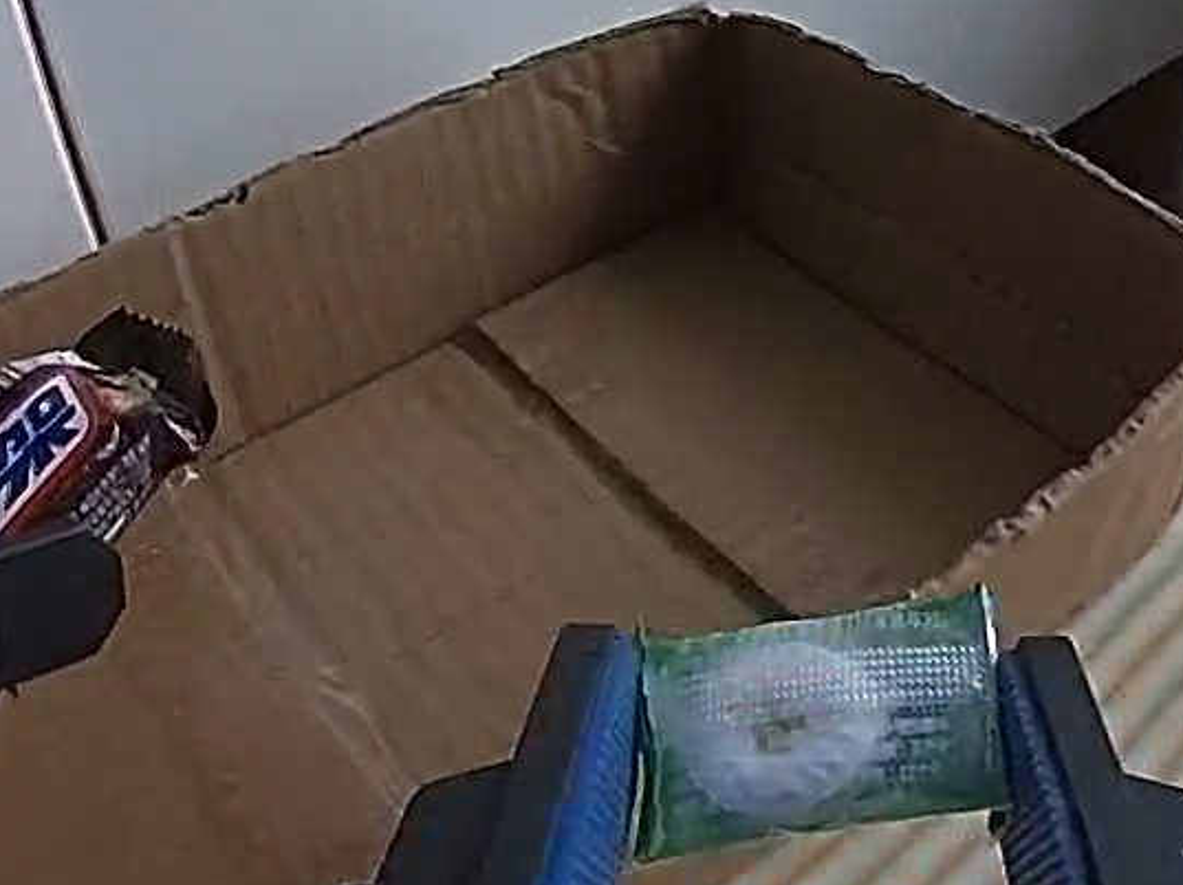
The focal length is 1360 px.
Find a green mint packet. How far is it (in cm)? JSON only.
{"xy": [820, 720], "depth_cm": 11.5}
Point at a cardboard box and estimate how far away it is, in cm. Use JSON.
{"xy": [675, 322], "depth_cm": 32.9}
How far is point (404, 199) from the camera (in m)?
0.304
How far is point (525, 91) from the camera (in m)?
0.316
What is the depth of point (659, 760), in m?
0.114
